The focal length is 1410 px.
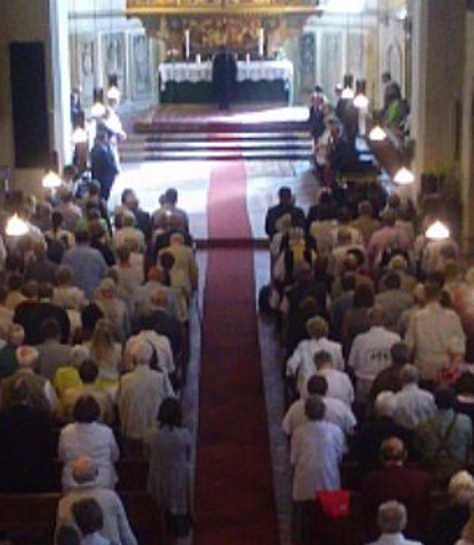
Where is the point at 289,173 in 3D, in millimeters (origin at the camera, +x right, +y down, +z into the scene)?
(1075, -2038, 29285)

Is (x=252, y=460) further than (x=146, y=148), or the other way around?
(x=146, y=148)

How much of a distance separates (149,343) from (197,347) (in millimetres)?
4970

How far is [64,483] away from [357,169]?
16.7m

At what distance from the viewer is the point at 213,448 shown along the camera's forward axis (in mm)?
14098

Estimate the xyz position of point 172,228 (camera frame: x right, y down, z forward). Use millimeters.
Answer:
(-834, -566, 18157)

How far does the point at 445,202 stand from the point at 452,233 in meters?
0.78

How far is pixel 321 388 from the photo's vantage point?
11.0 metres

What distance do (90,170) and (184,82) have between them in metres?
11.0

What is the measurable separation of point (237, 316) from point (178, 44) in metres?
16.1

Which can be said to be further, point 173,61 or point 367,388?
point 173,61

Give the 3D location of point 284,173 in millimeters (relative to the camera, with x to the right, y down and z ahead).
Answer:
(977, -2042, 29330)

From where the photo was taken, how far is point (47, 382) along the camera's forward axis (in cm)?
1163

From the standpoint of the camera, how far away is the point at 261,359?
1701 cm

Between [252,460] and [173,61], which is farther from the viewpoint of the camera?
[173,61]

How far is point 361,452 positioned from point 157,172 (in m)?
19.5

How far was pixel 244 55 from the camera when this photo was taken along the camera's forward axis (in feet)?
115

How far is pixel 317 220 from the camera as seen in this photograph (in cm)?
1893

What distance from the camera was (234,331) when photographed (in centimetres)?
1841

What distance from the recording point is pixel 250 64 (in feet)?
115

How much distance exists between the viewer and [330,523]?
10749 millimetres
